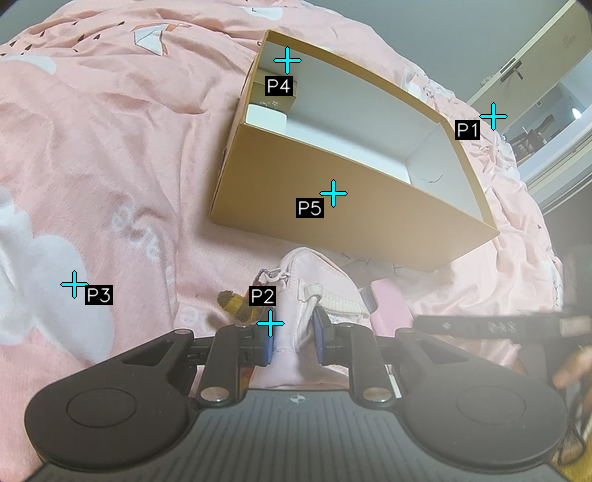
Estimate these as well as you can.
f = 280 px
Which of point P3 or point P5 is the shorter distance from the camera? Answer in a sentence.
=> In the depth comparison of point P3 and point P5, the closer one is point P3.
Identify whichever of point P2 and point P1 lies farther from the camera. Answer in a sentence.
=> Of point P2 and point P1, the more remote from the camera is point P1.
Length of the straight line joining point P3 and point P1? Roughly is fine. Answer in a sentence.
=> Going straight from point P3 to point P1 covers 2.61 m.
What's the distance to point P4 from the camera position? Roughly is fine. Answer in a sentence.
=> The z-distance from the camera to point P4 is 0.29 m.
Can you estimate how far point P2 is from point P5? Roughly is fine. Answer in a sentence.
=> The distance separating point P5 and point P2 is roughly 0.13 m.
